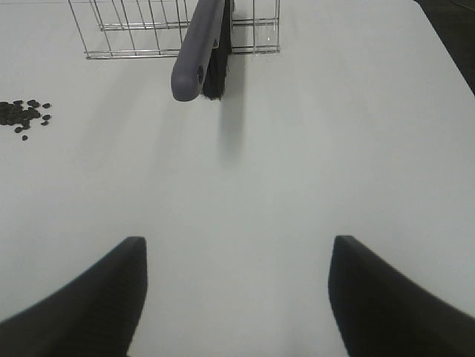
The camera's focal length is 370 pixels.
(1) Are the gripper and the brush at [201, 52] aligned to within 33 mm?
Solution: Nope.
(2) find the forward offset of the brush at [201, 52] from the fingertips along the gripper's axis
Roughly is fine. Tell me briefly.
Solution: Approx. 275 mm.
